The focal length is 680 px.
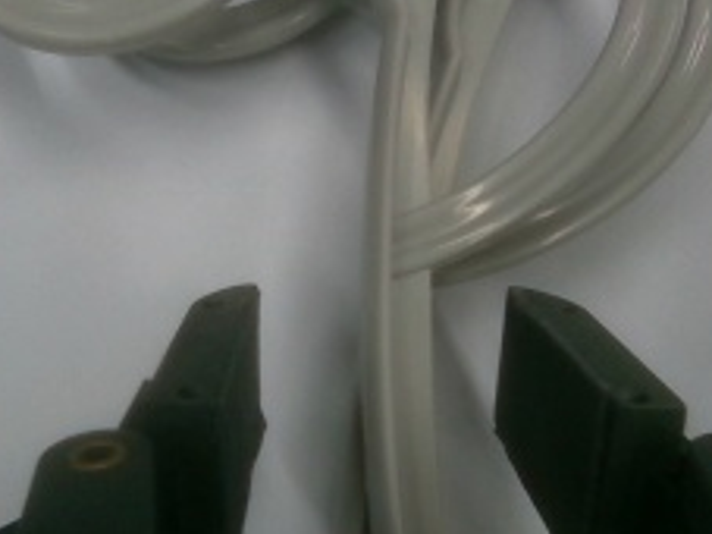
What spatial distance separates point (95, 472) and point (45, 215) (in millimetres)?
80

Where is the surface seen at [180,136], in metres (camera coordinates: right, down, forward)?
(-0.035, -0.026, 0.135)

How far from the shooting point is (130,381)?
117 mm

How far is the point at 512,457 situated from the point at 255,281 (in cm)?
5.5

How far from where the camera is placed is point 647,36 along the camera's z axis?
0.123m

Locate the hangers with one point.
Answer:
(406,435)

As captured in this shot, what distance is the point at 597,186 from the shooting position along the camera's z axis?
118 mm

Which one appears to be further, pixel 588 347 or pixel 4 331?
pixel 4 331

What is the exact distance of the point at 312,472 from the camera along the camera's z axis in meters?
0.113

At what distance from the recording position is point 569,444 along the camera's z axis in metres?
0.078

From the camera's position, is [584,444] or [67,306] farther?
[67,306]

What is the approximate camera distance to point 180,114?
5.37 inches

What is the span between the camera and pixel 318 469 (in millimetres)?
113

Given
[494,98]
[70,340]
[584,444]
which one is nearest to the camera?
[584,444]

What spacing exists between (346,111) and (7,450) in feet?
0.291

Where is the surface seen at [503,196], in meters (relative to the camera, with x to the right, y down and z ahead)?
(0.023, -0.011, 0.109)

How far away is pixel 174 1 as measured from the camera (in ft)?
0.390
